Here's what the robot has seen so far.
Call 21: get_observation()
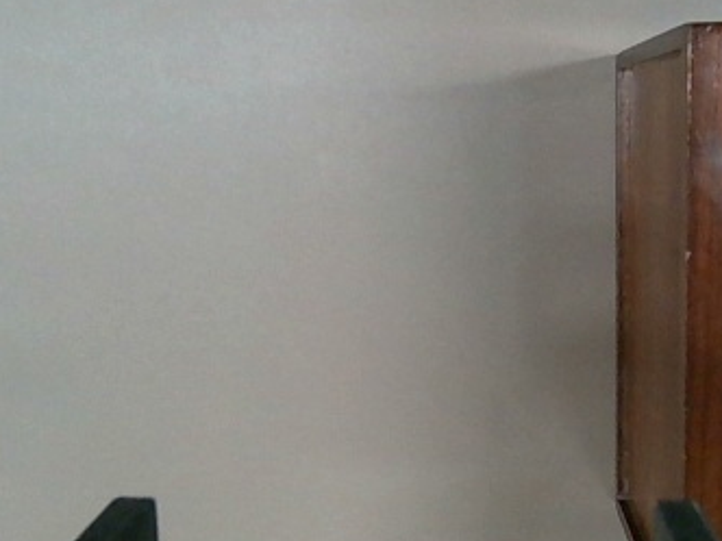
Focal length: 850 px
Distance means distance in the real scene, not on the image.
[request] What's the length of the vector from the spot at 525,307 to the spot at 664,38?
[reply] 25.5cm
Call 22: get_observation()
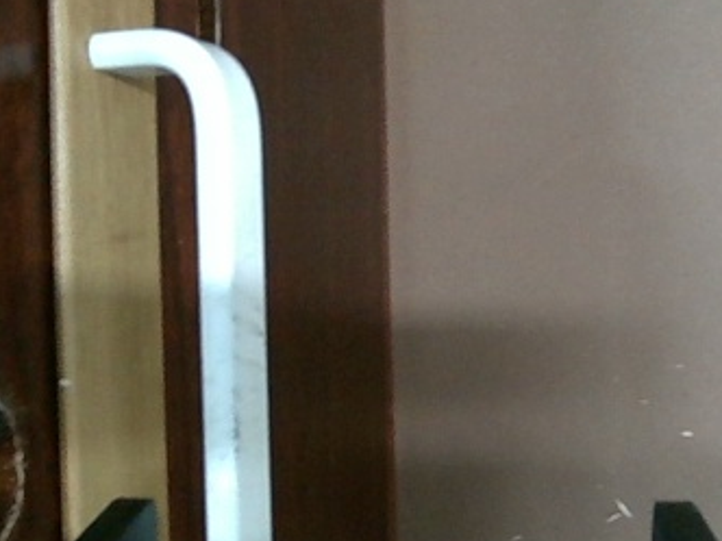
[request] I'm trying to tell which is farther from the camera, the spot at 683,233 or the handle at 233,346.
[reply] the spot at 683,233
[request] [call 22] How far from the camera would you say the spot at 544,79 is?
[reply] 28.9cm
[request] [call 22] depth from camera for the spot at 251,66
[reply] 22.8cm
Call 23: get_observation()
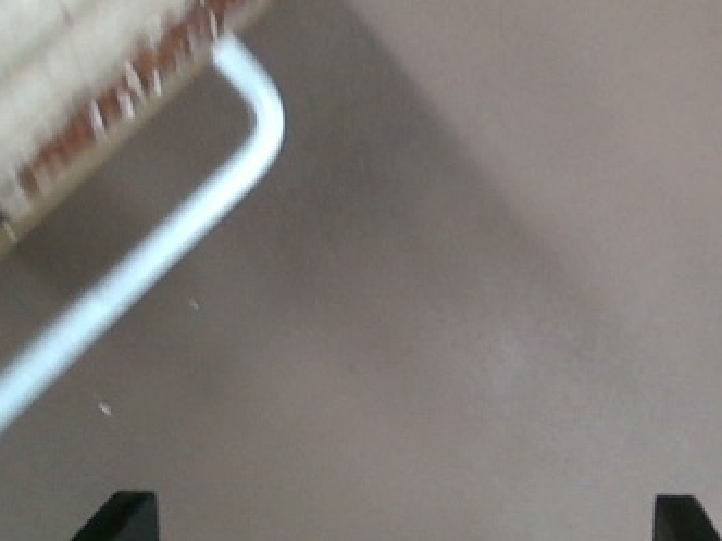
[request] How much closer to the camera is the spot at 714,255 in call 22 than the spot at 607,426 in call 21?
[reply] 37.2cm
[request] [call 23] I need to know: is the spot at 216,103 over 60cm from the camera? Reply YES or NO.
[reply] NO
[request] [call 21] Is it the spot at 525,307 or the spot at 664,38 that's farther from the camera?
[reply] the spot at 525,307
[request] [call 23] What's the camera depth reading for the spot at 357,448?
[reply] 39.2cm
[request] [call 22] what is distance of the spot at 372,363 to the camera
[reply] 30.6cm
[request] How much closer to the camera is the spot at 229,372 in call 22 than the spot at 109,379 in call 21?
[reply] 52.6cm
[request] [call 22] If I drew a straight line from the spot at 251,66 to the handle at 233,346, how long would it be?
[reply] 9.5cm
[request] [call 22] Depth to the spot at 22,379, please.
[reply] 16.3cm
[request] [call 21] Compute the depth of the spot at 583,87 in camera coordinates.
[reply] 59.8cm
